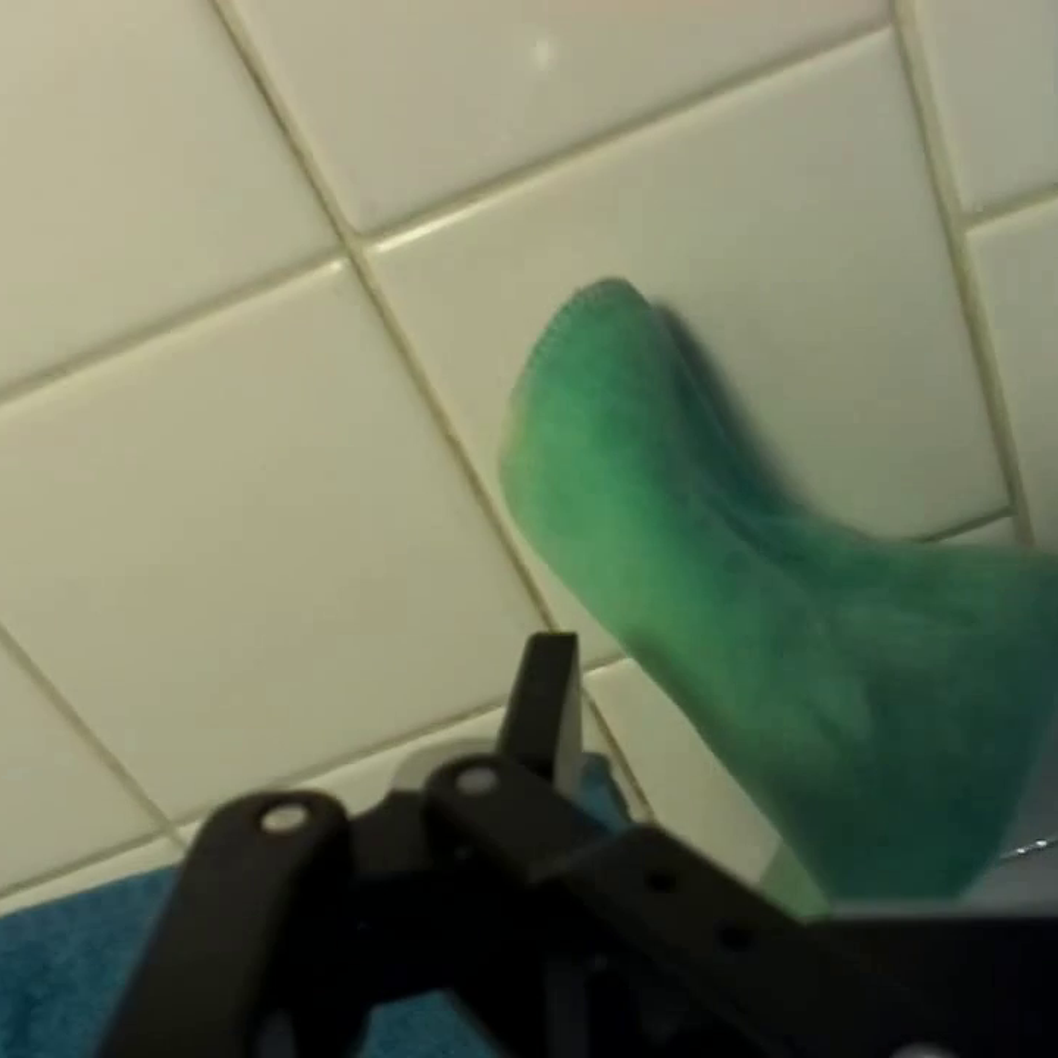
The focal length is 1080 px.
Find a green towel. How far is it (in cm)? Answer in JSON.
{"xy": [872, 663], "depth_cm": 17.8}
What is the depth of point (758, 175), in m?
0.21
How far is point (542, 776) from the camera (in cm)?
12.3
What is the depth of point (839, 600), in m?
0.19
